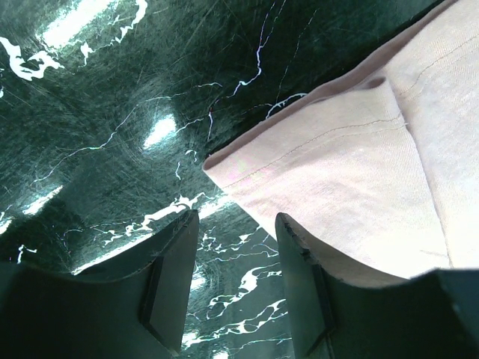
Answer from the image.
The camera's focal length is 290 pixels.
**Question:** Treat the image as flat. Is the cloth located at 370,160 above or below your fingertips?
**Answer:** above

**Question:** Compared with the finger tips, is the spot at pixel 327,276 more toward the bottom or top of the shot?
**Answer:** bottom

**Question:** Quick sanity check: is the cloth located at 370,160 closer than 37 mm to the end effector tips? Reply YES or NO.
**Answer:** NO

